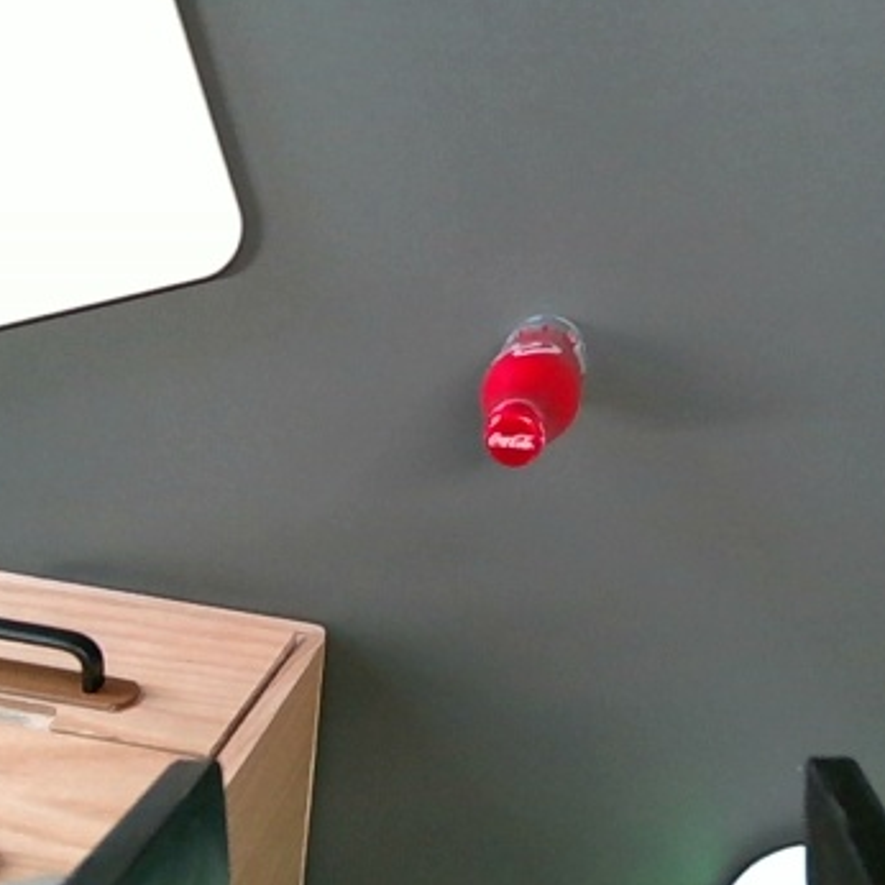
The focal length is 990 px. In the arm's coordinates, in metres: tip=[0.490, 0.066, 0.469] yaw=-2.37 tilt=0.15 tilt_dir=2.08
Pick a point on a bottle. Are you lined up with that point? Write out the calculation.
Bottle: at (535, 374)
Where the gripper would land: (582, 319)
Error right in the image ≈ -0.021 m
Error up in the image ≈ -0.012 m
Image right, in the arm's axes = (cos(yaw), sin(yaw)) = (cos(-2.37), sin(-2.37)) = (-0.717, -0.697)
Image up, in the arm's axes = (-sin(yaw), cos(yaw)) = (0.697, -0.717)
Move = error right * image right + error up * image up = -0.021 * (-0.717, -0.697) + (-0.012) * (0.697, -0.717) = (0.007, 0.023) m
Target = tip + move = (0.490, 0.066) + (0.007, 0.023) = (0.497, 0.089) m
Length of the move = sqrt(0.007^2 + 0.023^2) = 0.024 m
Lined up (within 0.02 m)? 0.024 >= 0.02, so no
